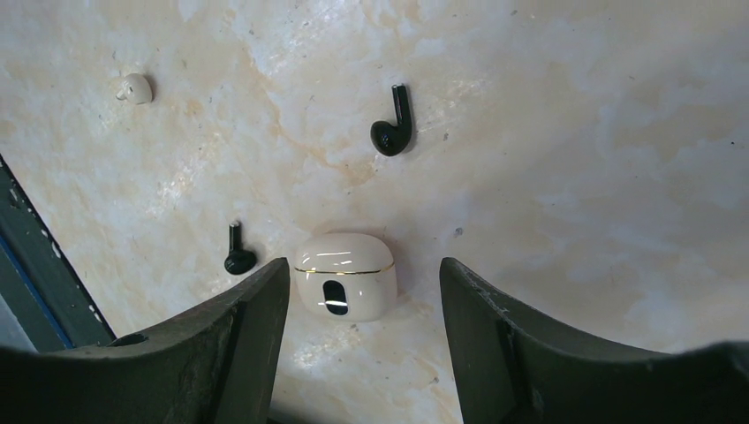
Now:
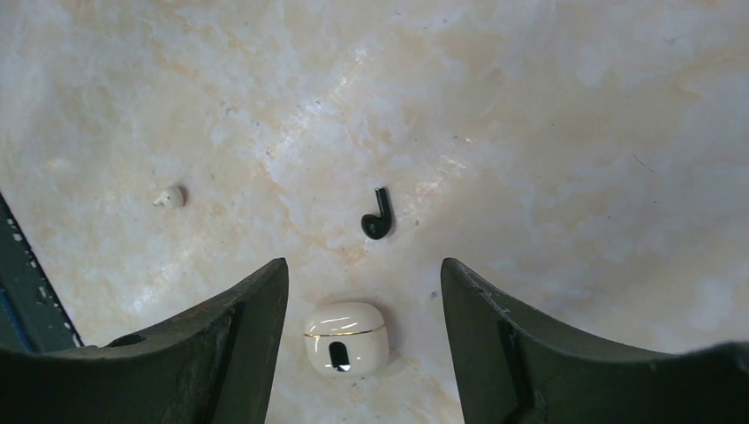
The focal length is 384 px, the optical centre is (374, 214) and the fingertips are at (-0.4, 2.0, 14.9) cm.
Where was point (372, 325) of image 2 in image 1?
[378, 265]
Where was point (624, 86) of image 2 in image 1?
out of view
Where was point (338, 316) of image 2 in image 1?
[337, 250]
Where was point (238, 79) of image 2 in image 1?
out of view
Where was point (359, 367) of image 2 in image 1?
[358, 311]
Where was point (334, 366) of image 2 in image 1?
[328, 307]
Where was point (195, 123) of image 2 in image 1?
out of view
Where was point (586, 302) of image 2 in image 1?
[668, 258]
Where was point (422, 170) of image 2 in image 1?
[460, 62]
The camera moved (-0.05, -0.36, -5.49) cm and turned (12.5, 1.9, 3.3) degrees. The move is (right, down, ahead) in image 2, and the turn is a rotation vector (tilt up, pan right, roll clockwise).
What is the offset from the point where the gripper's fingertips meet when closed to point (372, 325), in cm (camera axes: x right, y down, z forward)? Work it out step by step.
Same point in image 1: (378, 265)
Lens distortion: small
Corrected for the turn = (378, 265) rotated by (-12.5, -1.9, -3.3) degrees = (371, 354)
Parallax in y = 354 − 325 = 29 px
Pixels from centre = 354 − 214 = 140 px
Depth = (focal length × move down − pixels from centre × move ahead) ÷ parallax = (384 × (-0.36) − 140 × (-5.49)) ÷ 29 = (-138.24 − (-768.6)) ÷ 29 = 630.36 ÷ 29 = 21.7 cm
Right of the camera = (x − centre x) × depth ÷ focal length = (372 − 374) × 21.7 ÷ 384 = -0.1 cm
Down from the camera = (y − centre y) × depth ÷ focal length = (325 − 214) × 21.7 ÷ 384 = 6.3 cm
Offset = (right, down, depth) − fingertips = (-0.1, 6.3, 21.7) − (-0.4, 2.0, 14.9) = (0.3, 4.3, 6.8) cm
Between the fingers? no
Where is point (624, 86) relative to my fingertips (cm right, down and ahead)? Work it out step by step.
Same point in image 1: out of view, so can't triangulate
Depth ≈ 18.7 cm
Right of the camera ≈ 12.4 cm
Down from the camera ≈ -6.4 cm
Offset = (right, down, depth) − fingertips = (12.4, -6.4, 18.7) − (-0.4, 2.0, 14.9) = (12.8, -8.4, 3.8) cm
Between the fingers? no
